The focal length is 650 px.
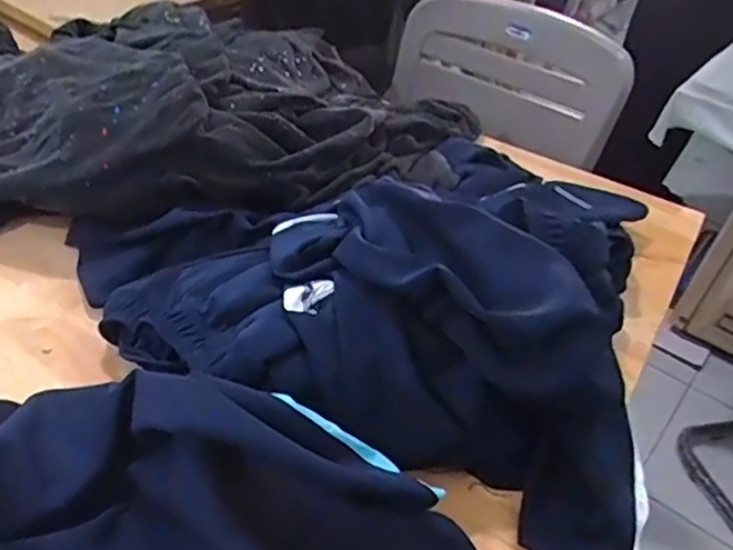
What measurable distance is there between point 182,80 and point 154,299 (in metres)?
0.252

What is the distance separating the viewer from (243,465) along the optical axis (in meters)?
0.455

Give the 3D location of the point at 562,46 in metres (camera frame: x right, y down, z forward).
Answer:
(0.306, -0.360, 1.062)

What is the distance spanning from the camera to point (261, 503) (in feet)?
1.479

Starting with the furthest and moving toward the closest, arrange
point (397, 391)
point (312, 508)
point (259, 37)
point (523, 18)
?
point (523, 18), point (259, 37), point (397, 391), point (312, 508)

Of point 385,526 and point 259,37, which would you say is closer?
point 385,526

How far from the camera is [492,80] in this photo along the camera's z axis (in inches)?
44.63

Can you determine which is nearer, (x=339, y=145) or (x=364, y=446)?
(x=364, y=446)

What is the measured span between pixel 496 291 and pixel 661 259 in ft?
1.360

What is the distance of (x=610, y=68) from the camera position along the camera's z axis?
1.015m

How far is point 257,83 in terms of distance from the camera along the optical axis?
0.808m

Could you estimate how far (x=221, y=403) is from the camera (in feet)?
1.455

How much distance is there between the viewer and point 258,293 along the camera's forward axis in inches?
21.71

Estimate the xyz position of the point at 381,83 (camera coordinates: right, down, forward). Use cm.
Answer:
(2.4, -33.6, 115.4)

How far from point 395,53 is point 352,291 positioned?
748 millimetres

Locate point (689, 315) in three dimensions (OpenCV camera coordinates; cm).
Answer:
(87.7, 11.1, 186.6)

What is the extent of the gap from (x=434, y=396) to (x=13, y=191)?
1.607ft

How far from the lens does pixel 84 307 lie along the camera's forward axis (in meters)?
0.636

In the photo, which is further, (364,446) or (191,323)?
(191,323)

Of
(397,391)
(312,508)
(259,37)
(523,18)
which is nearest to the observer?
(312,508)

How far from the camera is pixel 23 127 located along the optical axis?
69.9 cm

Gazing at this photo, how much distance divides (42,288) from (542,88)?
2.750ft

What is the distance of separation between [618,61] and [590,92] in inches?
2.57
